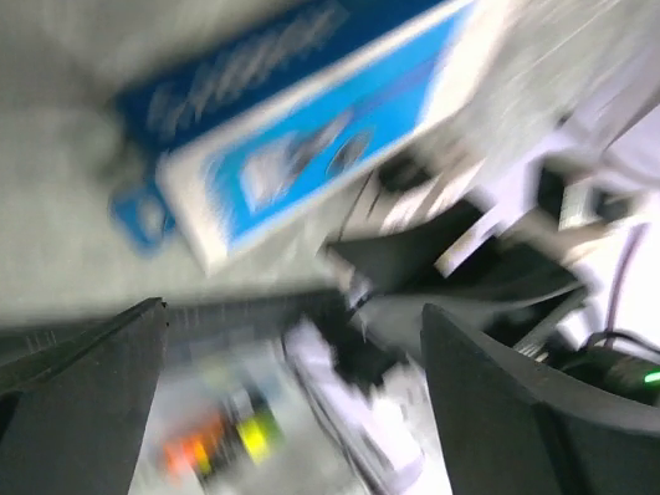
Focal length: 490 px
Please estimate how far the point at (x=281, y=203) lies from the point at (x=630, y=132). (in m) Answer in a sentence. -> A string stretched from the point at (x=281, y=203) to the point at (x=630, y=132) would measure 0.801m.
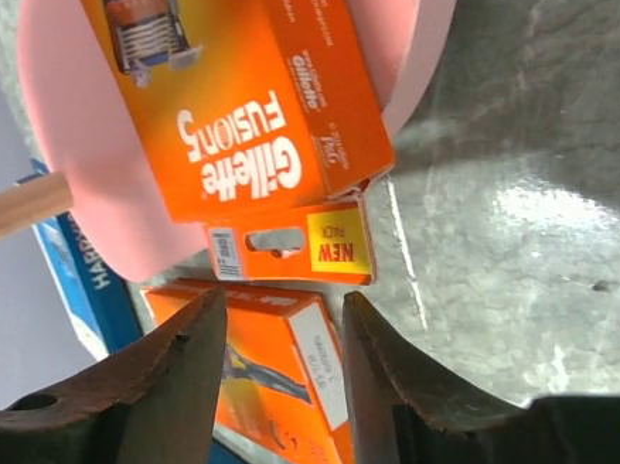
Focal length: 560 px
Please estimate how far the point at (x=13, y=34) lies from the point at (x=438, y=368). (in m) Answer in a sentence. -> A string stretched from the point at (x=13, y=34) to the point at (x=438, y=368) would measure 0.491m.
